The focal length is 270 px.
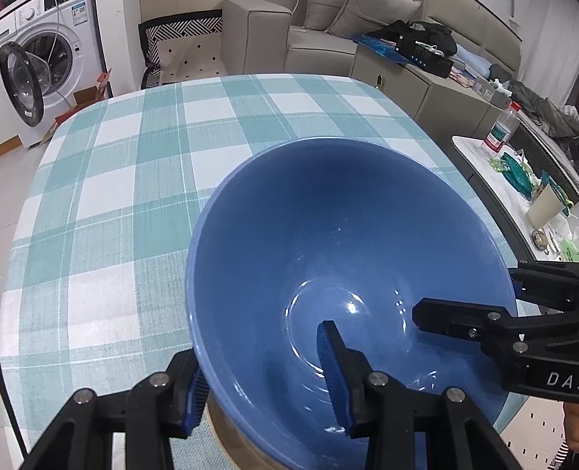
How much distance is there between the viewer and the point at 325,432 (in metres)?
0.101

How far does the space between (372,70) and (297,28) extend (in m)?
0.732

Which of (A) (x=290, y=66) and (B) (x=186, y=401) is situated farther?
(A) (x=290, y=66)

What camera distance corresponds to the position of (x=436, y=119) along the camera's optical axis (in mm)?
719

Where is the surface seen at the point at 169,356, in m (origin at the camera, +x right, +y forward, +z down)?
(-0.094, 0.179, 0.095)

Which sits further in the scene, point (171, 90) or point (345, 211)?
point (171, 90)

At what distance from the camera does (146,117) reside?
359 mm

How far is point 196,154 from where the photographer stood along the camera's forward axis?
1.039 feet

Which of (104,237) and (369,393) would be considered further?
(104,237)

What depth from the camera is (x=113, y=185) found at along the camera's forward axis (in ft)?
0.887

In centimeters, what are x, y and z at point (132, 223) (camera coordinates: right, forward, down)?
(-16.2, 24.4, -1.5)

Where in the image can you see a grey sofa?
[316,16]

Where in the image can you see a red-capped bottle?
(501, 125)

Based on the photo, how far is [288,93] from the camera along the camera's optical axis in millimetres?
449

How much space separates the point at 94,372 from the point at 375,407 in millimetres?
216

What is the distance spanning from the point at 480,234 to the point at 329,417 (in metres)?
0.140

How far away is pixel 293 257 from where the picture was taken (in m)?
0.167

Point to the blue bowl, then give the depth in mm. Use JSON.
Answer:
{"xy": [342, 247], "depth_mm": 180}

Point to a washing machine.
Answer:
[49,56]

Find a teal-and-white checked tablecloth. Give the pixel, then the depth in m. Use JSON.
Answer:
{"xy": [119, 212], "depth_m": 0.249}

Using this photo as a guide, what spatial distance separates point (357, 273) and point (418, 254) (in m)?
0.045

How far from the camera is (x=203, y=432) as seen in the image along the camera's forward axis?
0.491 feet
